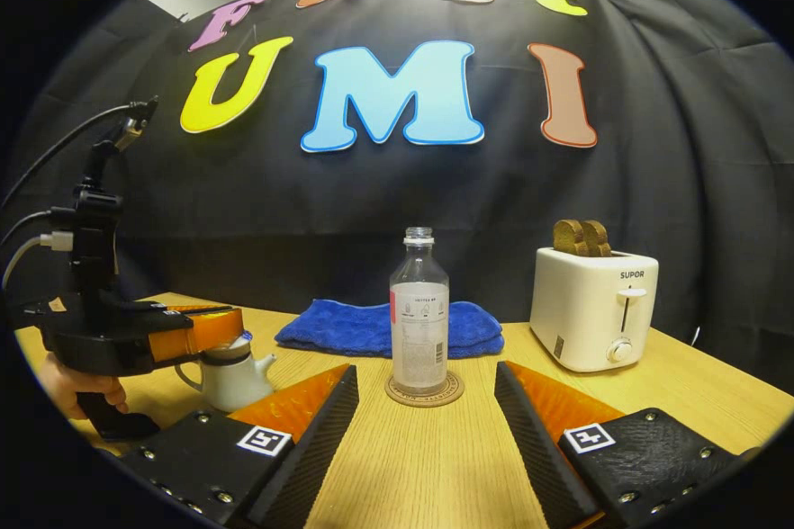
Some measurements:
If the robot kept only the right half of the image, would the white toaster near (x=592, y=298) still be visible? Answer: yes
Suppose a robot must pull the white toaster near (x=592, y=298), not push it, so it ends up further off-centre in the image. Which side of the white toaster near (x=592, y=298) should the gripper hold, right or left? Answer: right
